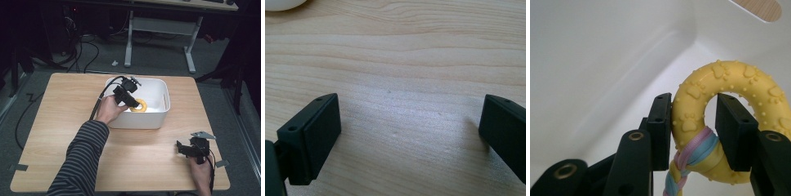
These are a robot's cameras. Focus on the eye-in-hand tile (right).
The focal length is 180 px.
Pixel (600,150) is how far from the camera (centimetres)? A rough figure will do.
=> 22
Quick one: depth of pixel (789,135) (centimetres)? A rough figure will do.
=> 8
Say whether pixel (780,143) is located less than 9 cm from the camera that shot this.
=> yep
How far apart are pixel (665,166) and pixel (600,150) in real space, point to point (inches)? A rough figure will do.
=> 7
